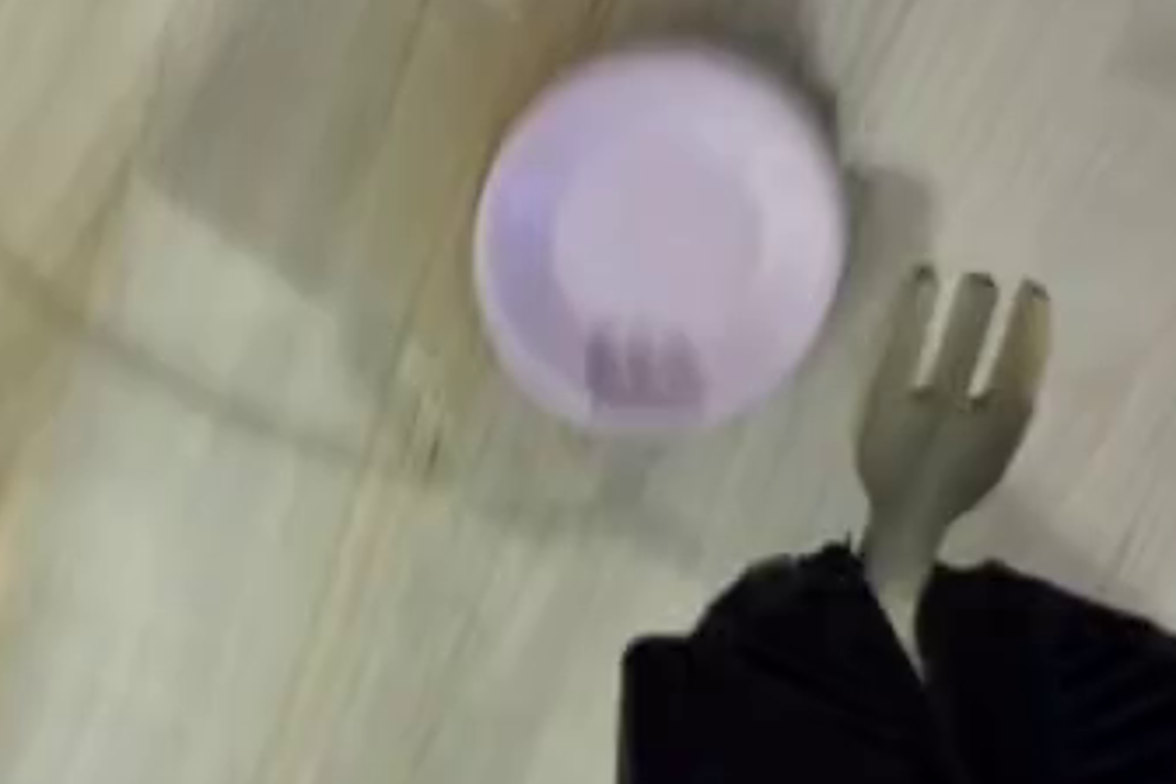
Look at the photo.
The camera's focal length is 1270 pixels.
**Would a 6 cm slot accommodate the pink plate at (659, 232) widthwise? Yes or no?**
No

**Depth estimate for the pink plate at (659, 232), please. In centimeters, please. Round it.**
28

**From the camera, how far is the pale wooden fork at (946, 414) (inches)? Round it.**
8

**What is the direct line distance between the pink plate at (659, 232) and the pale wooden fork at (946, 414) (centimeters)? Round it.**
10

